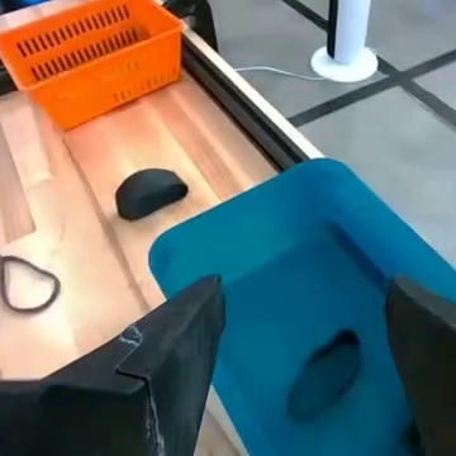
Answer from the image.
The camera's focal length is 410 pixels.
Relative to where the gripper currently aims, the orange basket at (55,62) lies 0.23 m to the left and 0.06 m up.
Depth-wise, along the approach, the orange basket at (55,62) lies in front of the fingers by 0.36 m.
